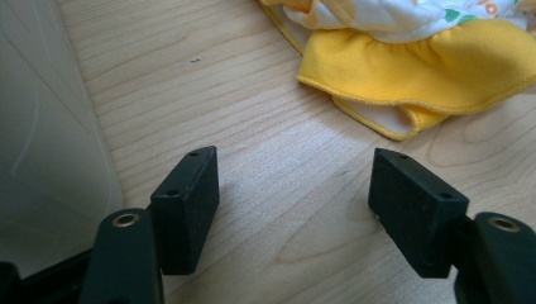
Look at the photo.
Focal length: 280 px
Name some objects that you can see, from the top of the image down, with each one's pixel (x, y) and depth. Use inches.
- yellow floral cloth: [400, 79]; 4.7 in
- white plastic container: [58, 180]; 2.7 in

